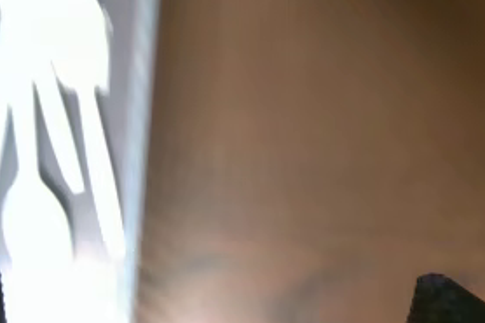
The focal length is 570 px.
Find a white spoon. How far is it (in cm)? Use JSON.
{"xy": [81, 56], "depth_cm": 34.1}
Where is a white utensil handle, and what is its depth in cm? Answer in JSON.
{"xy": [105, 189], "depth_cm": 34.0}
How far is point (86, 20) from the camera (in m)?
0.341
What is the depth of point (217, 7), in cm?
34.7
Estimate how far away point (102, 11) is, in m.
0.343
